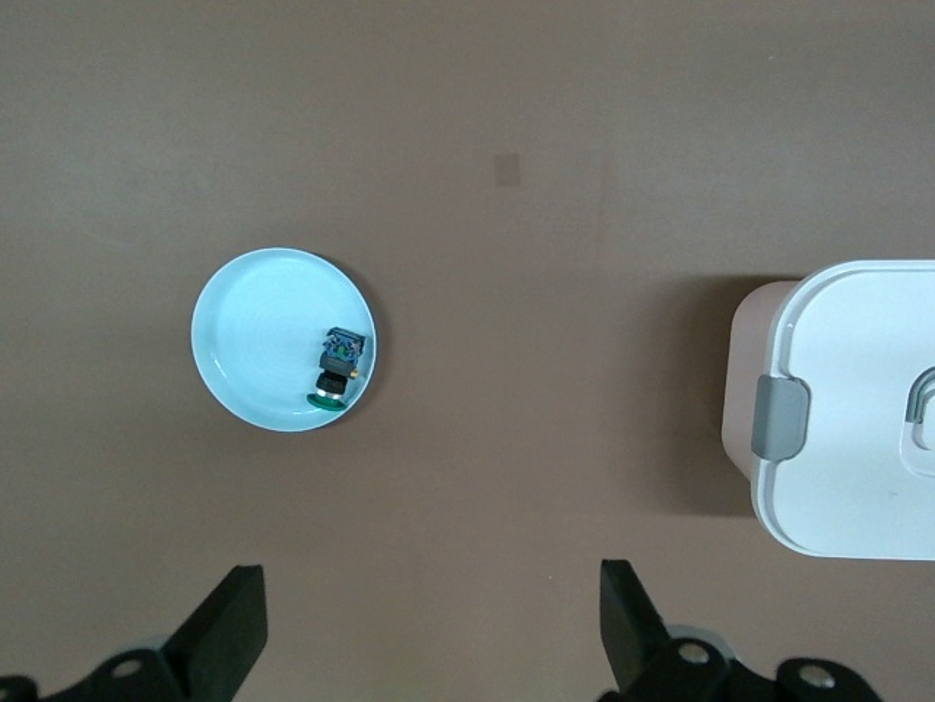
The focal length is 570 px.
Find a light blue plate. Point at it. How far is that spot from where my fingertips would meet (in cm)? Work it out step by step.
Where the fingertips would meet: pixel (436, 571), depth ≈ 16.4 cm
Light blue plate: pixel (268, 307), depth ≈ 57.1 cm
Ahead = object depth − fingertip depth = 57.1 − 16.4 = 40.7 cm
Right of the fingertips ≈ -19.6 cm
Down from the fingertips ≈ -11.2 cm
Straight-line distance = √(ahead² + right² + down²) = √(40.7² + (-19.6)² + (-11.2)²) = 46.5 cm
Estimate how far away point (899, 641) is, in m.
0.63
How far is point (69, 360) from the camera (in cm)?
58.9
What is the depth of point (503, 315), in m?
0.57
